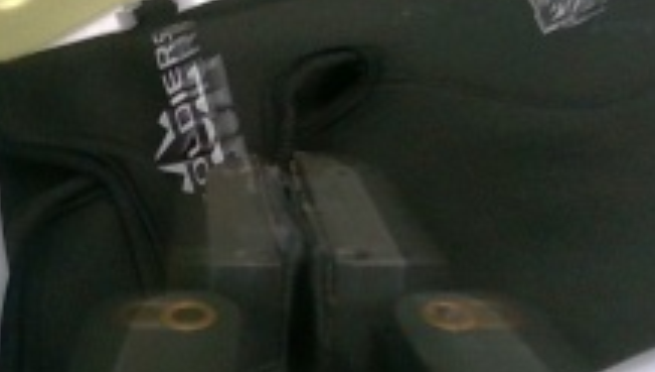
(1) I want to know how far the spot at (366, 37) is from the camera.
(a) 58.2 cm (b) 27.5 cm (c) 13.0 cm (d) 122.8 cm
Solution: c
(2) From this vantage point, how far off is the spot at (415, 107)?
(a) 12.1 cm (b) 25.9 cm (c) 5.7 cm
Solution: a
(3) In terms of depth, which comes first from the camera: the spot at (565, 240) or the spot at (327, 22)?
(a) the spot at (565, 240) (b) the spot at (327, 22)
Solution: a
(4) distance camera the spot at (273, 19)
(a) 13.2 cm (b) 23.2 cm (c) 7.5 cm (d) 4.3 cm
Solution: a
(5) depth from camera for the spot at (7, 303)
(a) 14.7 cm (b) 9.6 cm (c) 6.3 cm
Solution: b
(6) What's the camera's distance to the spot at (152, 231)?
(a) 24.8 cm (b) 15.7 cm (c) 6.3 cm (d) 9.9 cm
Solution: d
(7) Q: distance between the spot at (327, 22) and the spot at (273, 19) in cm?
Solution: 1.1 cm.
